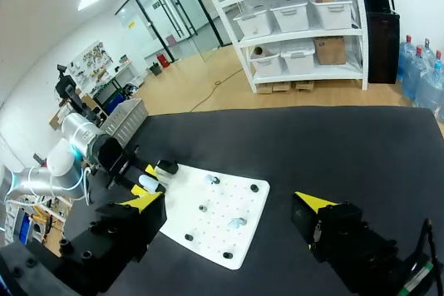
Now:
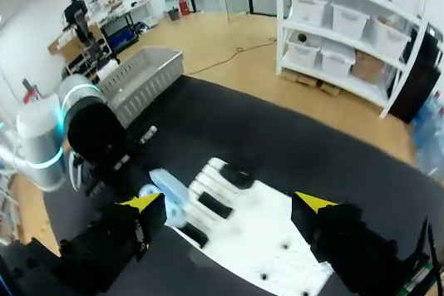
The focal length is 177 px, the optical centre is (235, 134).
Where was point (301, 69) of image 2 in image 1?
[272, 79]
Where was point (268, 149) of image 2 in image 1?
[195, 142]
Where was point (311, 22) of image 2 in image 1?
[261, 34]
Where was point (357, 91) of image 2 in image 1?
[330, 77]
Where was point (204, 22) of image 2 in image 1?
[184, 67]
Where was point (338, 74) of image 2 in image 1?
[307, 69]
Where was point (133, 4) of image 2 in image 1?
[116, 69]
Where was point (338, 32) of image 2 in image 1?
[288, 31]
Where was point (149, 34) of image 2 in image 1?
[138, 93]
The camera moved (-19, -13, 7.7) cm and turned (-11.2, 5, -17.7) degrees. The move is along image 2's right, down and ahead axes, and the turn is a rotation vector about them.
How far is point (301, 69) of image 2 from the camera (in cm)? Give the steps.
Same point in image 1: (272, 79)
Lens distortion: too large to triangulate
Depth by eye ≈ 145.2 cm
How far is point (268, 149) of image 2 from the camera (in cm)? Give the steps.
Same point in image 1: (195, 142)
Lens distortion: small
Without the rotation = (195, 142) rotated by (11.2, -5, 17.7) degrees = (183, 92)
Parallax in x = 183 − 268 = -85 px
Pixels from centre = 183 − 235 = -52 px
Depth = (focal length × move right − pixels from centre × move ahead) / parallax = (177 × (-19) − (-52) × 7.7) / (-85) = (-3363 − (-400.4)) / (-85) = -2962.6 / (-85) = 34.9 cm
